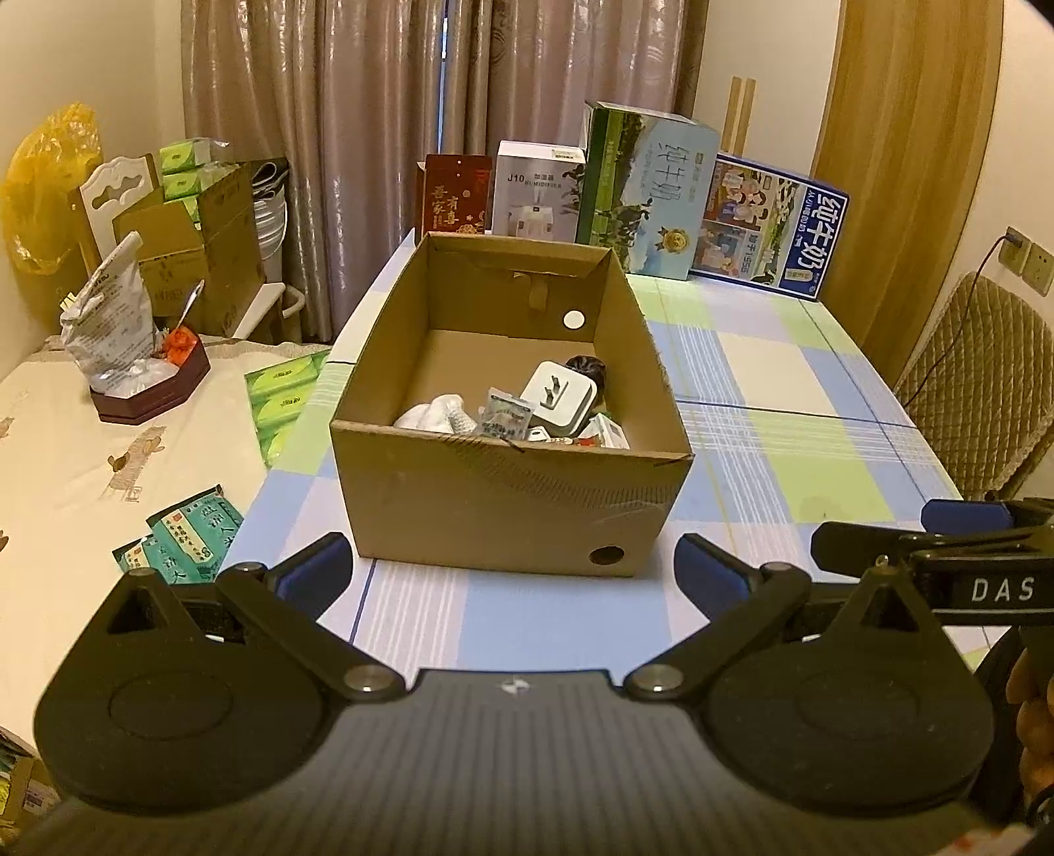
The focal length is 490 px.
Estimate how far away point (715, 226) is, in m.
0.757
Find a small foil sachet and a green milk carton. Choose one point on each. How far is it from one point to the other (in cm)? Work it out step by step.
Small foil sachet: at (503, 418), depth ~ 40.2 cm
Green milk carton: at (646, 197), depth ~ 69.6 cm
Difference in the image plane ~ 40.6 cm
Depth difference = 69.6 - 40.2 = 29.4 cm
Straight-line distance = sqrt(difference in the image plane**2 + depth difference**2) = sqrt(40.6**2 + 29.4**2) = 50.1 cm
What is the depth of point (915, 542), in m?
0.113
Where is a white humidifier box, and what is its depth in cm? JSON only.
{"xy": [537, 195], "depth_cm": 70.2}
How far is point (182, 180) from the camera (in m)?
1.052
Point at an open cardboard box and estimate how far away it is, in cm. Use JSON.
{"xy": [507, 500], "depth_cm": 29.6}
